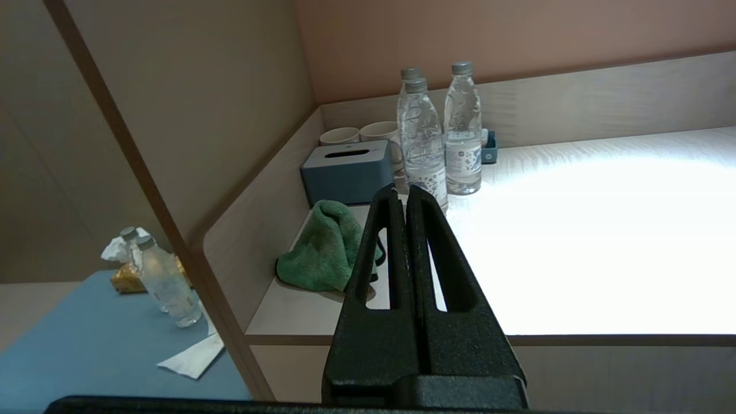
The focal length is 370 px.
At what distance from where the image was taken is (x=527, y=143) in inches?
33.12

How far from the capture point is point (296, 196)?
0.691 meters

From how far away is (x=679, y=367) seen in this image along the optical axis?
41.2cm

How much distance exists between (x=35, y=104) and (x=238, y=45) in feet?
2.137

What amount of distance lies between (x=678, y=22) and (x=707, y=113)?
0.200 meters

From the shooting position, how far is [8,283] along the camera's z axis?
1268mm

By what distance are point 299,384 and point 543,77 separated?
2.399ft

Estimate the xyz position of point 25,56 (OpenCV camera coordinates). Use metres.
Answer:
(-0.729, -0.329, 0.782)

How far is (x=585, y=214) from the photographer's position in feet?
1.943

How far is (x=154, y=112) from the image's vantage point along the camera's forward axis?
0.371 m

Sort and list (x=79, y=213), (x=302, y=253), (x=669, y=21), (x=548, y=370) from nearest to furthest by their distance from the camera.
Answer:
1. (x=548, y=370)
2. (x=302, y=253)
3. (x=669, y=21)
4. (x=79, y=213)

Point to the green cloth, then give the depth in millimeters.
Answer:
(325,248), 538 millimeters

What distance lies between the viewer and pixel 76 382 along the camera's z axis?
0.773 meters

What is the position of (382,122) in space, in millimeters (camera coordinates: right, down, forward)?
(30, -205, 856)

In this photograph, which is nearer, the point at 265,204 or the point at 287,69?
the point at 265,204

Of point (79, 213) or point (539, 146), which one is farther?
point (79, 213)

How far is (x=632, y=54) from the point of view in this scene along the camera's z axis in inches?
29.01

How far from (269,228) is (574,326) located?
0.430 meters
